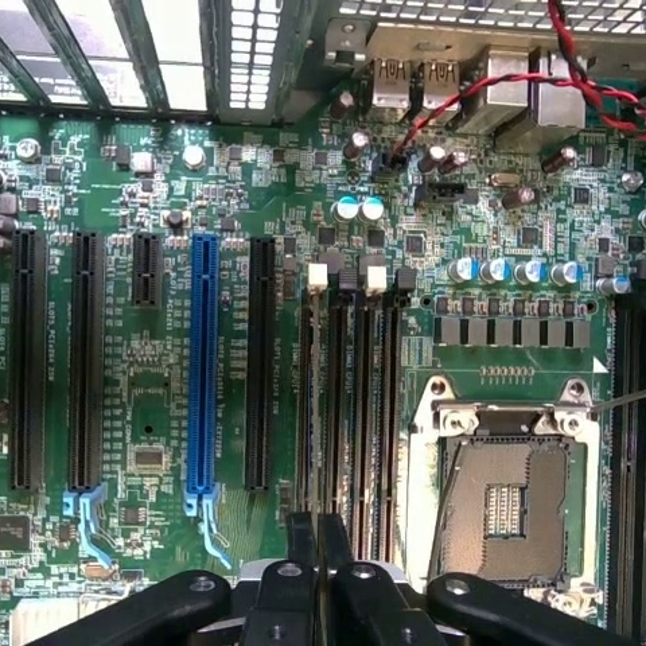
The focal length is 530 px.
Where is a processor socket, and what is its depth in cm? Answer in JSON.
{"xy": [509, 504], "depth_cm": 20.1}
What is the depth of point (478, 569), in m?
0.200
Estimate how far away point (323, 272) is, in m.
0.178
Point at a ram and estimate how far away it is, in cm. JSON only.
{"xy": [312, 404], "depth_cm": 19.4}
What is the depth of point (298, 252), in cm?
19.6
